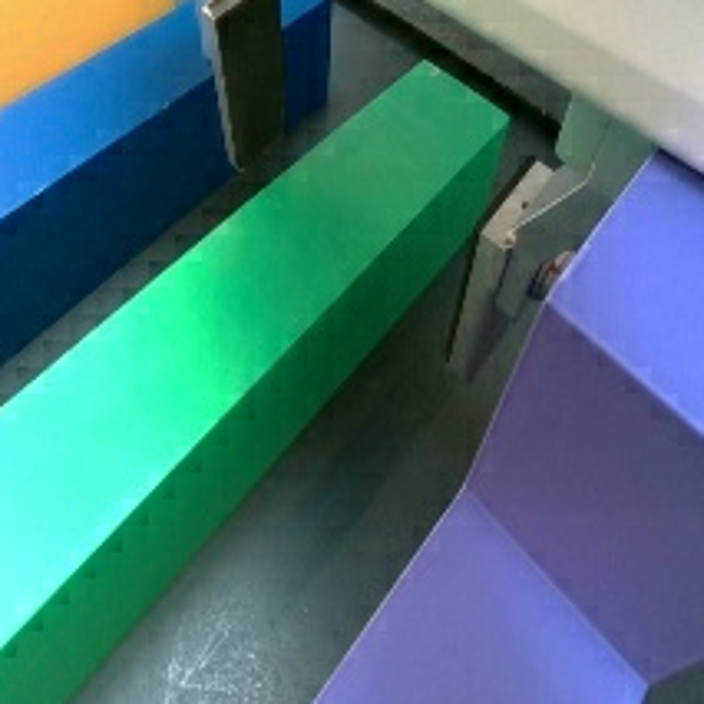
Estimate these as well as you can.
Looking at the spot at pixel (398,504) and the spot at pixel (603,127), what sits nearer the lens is the spot at pixel (603,127).
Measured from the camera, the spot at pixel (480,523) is 8 cm away.
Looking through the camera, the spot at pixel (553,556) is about 7 cm away.
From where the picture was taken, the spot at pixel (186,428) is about 12 cm away.
